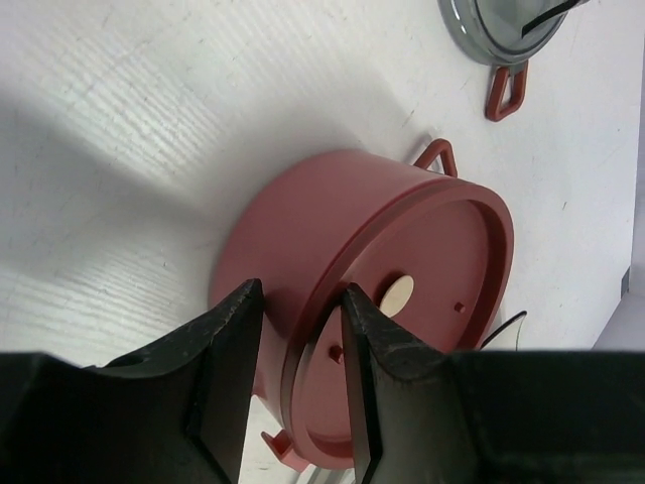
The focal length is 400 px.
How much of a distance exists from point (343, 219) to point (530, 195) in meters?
0.303

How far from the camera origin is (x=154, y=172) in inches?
5.99

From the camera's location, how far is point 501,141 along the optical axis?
11.89 inches

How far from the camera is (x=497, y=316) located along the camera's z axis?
1.408 feet

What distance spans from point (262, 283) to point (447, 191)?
7.9 centimetres

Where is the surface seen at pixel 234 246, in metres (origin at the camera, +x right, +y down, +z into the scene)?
(-0.036, 0.000, 0.176)

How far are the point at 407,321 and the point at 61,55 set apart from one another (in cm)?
18.6

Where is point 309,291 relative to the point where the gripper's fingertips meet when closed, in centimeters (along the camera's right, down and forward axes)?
(0.4, -0.1, -1.6)

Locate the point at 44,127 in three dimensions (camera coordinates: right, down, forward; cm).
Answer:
(-8.7, -3.8, 12.6)

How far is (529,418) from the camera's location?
0.031 metres

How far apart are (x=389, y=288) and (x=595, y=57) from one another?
1.088 feet

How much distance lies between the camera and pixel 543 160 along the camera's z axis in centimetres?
36.0

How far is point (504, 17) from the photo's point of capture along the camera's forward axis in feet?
0.742

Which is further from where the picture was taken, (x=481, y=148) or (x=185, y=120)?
(x=481, y=148)

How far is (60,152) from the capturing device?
131 millimetres

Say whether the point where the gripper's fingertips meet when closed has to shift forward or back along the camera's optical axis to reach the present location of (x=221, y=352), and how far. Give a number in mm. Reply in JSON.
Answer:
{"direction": "back", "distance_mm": 59}

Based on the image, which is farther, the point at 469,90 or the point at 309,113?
the point at 469,90

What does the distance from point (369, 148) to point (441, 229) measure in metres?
0.061

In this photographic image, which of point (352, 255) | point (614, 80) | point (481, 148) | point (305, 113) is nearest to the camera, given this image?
point (352, 255)

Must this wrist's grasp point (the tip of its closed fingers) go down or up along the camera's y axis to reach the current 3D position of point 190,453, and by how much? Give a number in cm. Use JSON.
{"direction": "down", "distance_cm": 2.1}

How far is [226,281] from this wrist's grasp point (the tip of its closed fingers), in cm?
4.2

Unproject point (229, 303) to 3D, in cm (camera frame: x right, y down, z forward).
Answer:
(-2.6, 1.7, 11.8)

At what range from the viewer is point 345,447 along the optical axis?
18.9cm

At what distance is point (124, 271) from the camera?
0.158 meters

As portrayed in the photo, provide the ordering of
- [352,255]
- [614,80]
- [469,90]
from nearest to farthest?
[352,255]
[469,90]
[614,80]

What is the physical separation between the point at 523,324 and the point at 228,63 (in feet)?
1.579

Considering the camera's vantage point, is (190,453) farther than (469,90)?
No
